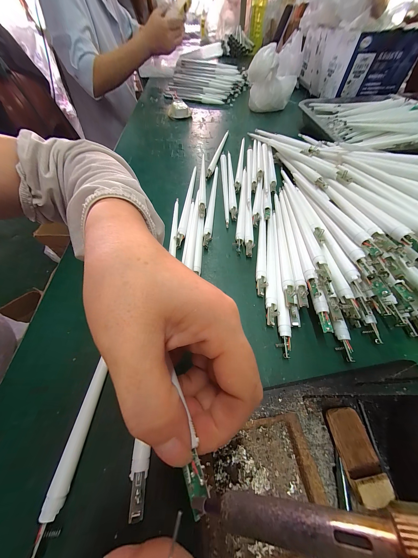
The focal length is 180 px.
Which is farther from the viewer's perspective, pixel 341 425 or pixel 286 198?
pixel 286 198

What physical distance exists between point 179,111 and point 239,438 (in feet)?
2.105

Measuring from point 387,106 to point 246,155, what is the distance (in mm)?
271

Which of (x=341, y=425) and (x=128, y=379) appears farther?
(x=341, y=425)

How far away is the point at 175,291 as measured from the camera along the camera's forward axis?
0.082 m

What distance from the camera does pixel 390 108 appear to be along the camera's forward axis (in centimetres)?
33.1

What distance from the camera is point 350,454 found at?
115mm

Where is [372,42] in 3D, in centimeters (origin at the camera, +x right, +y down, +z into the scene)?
(35.1, -50.8, 38.3)

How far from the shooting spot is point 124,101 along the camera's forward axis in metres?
0.756

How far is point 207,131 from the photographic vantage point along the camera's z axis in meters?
0.429

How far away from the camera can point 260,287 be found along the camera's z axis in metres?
0.197

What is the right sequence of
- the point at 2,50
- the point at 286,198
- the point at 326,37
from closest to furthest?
the point at 286,198, the point at 326,37, the point at 2,50

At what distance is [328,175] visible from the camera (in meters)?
0.241

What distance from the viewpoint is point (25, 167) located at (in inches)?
6.94

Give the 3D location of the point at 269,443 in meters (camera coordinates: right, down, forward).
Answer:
(0.044, 0.121, 0.131)

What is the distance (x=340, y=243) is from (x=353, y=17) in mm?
601

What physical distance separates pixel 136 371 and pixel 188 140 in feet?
1.601

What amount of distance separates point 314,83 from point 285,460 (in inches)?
33.08

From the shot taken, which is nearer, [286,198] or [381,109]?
[286,198]

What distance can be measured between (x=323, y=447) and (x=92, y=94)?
1003 mm

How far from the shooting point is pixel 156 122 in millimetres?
471

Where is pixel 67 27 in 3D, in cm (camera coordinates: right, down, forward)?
(-40.9, -73.0, 51.7)

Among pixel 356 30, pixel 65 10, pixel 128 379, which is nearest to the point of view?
pixel 128 379
